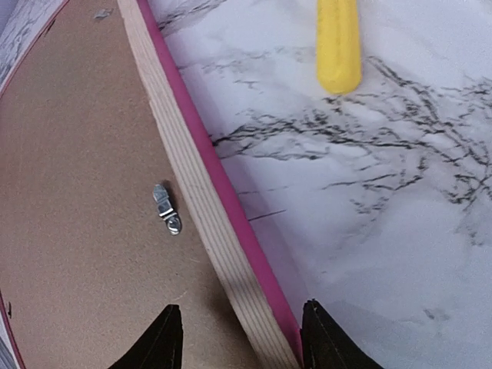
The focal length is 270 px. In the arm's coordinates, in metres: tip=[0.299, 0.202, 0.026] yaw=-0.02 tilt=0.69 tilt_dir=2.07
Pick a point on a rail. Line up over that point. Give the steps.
Rail: pixel (184, 169)
Where the gripper would land: (243, 316)
Error right in the image ≈ -0.024 m
Error up in the image ≈ 0.060 m
Image right, in the arm's axes = (cos(yaw), sin(yaw)) = (cos(-0.02), sin(-0.02)) = (1.000, -0.020)
Image up, in the arm's axes = (-sin(yaw), cos(yaw)) = (0.020, 1.000)
Move = error right × image right + error up × image up = -0.024 × (1.000, -0.020) + 0.060 × (0.020, 1.000) = (-0.023, 0.060) m
New position = tip + move = (0.299, 0.202) + (-0.023, 0.060) = (0.276, 0.262) m
Length of the move = √((-0.023)² + 0.060²) = 0.064 m
Lined up already (within 0.02 m)? 0.064 ≥ 0.02, so no
